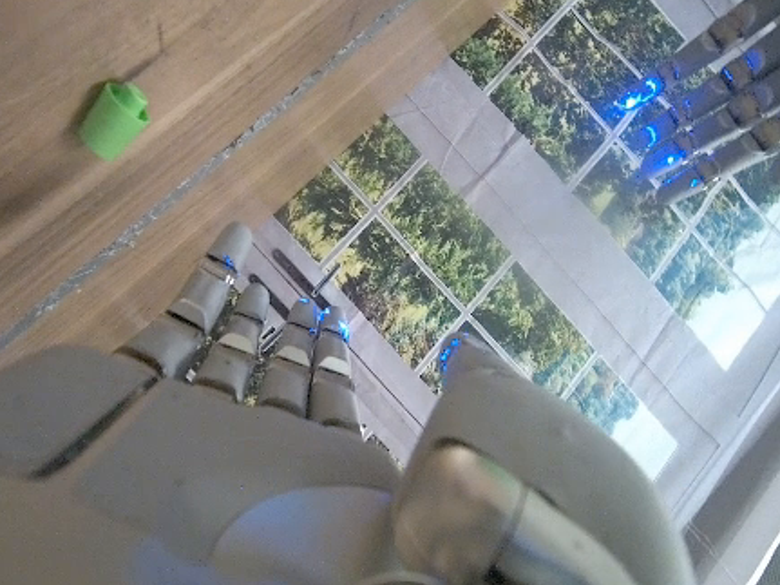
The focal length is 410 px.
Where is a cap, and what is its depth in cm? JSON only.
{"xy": [116, 118], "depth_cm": 16.4}
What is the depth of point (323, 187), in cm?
57.6
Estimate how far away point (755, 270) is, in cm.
70.0
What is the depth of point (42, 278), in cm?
23.3
